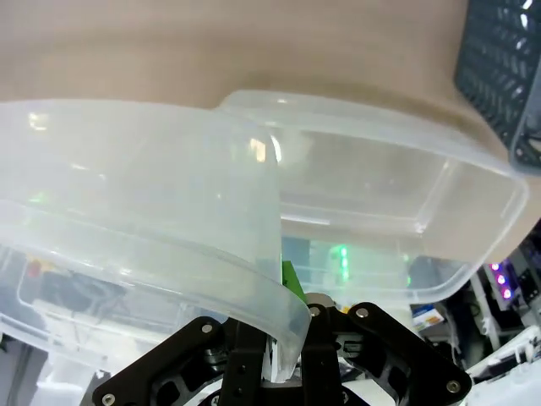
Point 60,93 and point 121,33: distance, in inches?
about 4.3in
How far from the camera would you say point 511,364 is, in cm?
about 104.1cm
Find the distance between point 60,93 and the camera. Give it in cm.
about 27.4cm
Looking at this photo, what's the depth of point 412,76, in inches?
about 10.3in
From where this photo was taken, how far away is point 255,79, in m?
about 0.273m
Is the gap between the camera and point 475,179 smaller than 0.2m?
no
